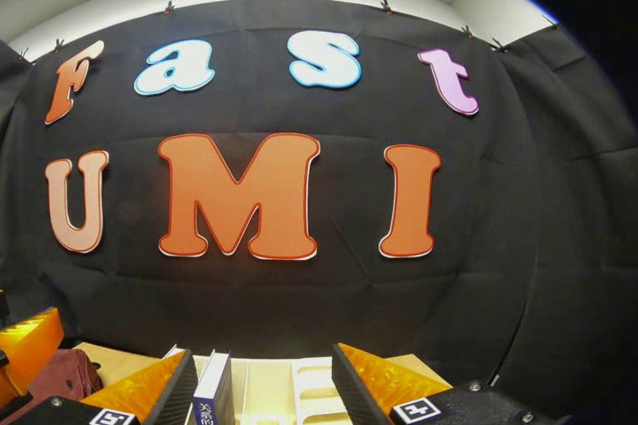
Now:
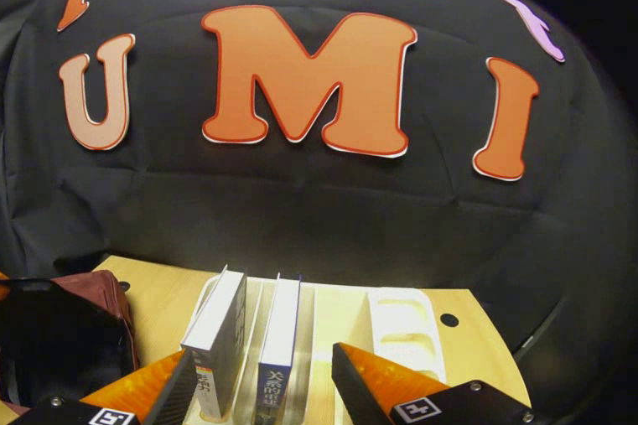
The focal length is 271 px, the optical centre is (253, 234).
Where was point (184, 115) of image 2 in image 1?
[145, 230]
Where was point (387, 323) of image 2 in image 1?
[308, 385]
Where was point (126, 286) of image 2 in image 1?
[97, 366]
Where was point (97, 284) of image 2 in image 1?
[72, 360]
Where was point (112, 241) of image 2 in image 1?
[85, 330]
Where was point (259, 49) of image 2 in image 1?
[199, 176]
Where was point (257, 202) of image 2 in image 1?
[203, 301]
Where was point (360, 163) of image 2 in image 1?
[281, 267]
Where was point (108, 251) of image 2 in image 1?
[81, 339]
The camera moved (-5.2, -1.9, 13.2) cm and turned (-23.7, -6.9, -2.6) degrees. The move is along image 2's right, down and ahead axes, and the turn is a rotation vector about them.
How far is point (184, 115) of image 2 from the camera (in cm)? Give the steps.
In image 1: (145, 230)
Lens distortion: too large to triangulate
Estimated depth: about 45.0 cm
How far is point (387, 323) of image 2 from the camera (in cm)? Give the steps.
In image 1: (308, 385)
Lens distortion: too large to triangulate
Estimated depth: about 32.1 cm
